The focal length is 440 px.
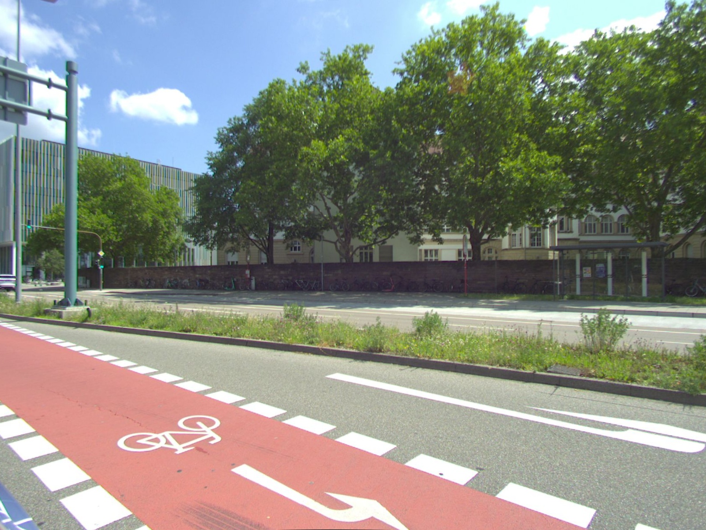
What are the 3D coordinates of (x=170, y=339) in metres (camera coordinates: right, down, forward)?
(-3.81, 1.52, 9.08)

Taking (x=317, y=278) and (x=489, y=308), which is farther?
(x=317, y=278)

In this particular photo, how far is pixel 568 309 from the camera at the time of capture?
1802cm

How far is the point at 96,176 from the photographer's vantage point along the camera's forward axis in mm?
51054

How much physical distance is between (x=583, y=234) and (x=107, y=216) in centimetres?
6115

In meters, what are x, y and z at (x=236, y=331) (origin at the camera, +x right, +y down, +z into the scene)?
(-2.40, 1.32, 8.98)

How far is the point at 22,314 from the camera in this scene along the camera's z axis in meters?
13.4

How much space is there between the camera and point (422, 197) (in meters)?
32.6

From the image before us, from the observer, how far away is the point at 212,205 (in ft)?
110

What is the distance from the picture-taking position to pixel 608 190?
26674 millimetres

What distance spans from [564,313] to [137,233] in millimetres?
46552

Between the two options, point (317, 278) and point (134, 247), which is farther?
point (134, 247)

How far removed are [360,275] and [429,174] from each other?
30.7 feet

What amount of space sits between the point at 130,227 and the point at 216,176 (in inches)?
760

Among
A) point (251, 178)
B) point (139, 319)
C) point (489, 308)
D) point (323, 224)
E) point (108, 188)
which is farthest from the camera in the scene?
point (108, 188)

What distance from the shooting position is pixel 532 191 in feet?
77.4

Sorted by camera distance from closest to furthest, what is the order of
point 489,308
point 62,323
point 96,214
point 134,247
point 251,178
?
point 62,323 → point 489,308 → point 251,178 → point 96,214 → point 134,247

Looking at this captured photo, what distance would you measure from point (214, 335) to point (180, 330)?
1214 millimetres

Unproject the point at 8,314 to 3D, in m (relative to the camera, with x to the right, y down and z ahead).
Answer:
(-11.27, 1.56, 13.99)

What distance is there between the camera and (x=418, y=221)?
35621mm

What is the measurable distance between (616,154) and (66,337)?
80.9ft

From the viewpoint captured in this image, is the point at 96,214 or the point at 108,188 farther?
the point at 108,188

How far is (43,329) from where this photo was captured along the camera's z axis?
11.1 m
